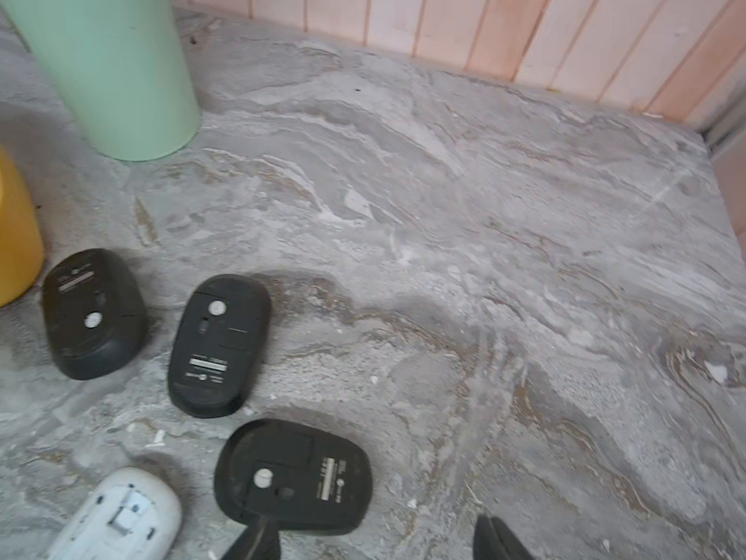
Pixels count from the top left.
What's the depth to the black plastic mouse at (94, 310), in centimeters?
The black plastic mouse at (94, 310) appears at a camera distance of 24.9cm.

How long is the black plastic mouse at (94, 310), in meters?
Along its longest axis, the black plastic mouse at (94, 310) measures 0.091m.

